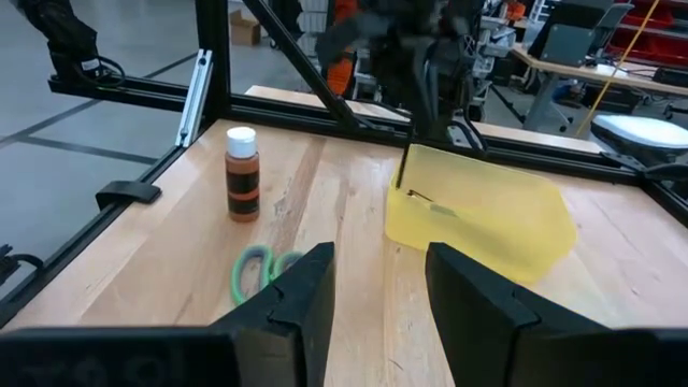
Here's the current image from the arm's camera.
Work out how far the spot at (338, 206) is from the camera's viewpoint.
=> 42.2 centimetres
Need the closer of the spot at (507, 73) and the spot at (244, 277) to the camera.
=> the spot at (244, 277)
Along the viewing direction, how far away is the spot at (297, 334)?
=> 5.9 centimetres
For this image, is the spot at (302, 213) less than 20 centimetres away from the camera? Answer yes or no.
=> no
